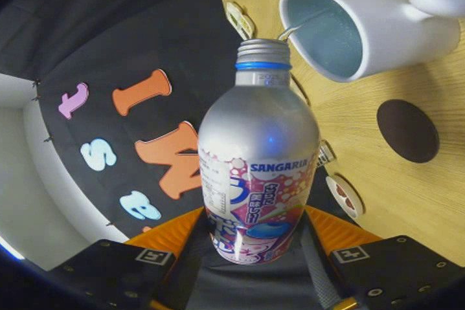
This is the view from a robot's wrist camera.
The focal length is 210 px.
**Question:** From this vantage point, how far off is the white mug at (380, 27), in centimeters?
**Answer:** 6.5 centimeters or so.

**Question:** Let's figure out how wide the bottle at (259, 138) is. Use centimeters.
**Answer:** I'd say 5.8 centimeters.

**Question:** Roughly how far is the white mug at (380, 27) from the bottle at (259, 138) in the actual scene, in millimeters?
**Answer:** They're about 78 millimeters apart.

